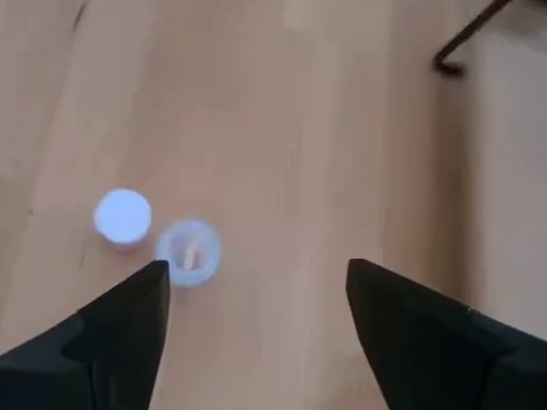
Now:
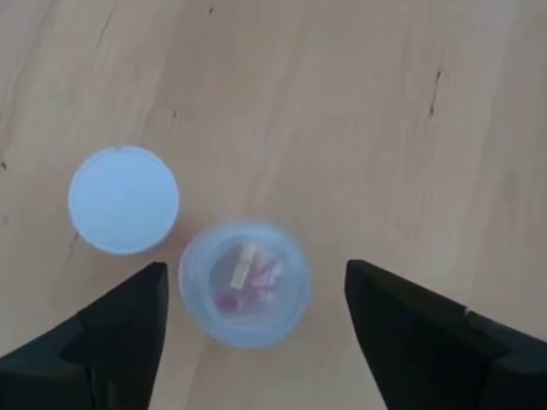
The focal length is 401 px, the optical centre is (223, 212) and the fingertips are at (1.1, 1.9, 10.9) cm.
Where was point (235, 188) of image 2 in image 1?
[183, 212]
